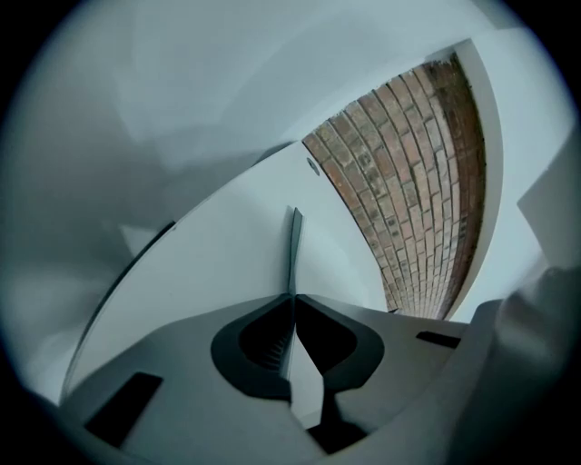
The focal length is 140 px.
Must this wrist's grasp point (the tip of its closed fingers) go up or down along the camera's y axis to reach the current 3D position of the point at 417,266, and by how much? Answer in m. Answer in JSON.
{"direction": "down", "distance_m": 0.191}

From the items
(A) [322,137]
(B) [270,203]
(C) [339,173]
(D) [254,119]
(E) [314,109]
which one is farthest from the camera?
(C) [339,173]

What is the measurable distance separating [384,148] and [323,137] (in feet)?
0.724

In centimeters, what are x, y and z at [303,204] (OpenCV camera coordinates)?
(2.2, -4.4, 23.9)

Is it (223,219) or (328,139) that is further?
(328,139)

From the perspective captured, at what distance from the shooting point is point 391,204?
512mm

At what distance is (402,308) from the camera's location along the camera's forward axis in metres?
1.106

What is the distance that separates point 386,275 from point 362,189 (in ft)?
2.214

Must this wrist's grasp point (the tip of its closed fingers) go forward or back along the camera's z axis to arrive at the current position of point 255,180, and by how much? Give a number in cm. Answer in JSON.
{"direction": "forward", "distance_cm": 4.9}

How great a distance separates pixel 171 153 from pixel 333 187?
1.798ft

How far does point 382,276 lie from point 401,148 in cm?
79.9

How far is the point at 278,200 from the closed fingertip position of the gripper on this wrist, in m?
0.119

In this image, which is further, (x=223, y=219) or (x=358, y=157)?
(x=358, y=157)

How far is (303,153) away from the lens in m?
0.392

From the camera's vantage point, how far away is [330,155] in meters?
0.454

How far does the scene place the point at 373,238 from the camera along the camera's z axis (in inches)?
25.30

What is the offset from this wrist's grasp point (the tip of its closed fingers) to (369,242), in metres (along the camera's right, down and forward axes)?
(0.402, 0.016, 0.556)

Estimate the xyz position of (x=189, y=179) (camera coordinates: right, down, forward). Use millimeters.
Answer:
(-332, -165, 376)

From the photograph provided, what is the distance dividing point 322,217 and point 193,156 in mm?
396

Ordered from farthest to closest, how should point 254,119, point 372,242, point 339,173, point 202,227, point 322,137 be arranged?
point 372,242 → point 339,173 → point 322,137 → point 254,119 → point 202,227

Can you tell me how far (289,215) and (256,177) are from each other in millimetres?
65

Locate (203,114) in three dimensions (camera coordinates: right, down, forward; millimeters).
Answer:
(-194, -256, 222)

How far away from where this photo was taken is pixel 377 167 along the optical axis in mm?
437

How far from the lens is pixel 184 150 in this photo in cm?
28.7

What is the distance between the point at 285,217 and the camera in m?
0.177

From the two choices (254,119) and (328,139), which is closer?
(254,119)

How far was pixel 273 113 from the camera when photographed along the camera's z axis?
246 millimetres
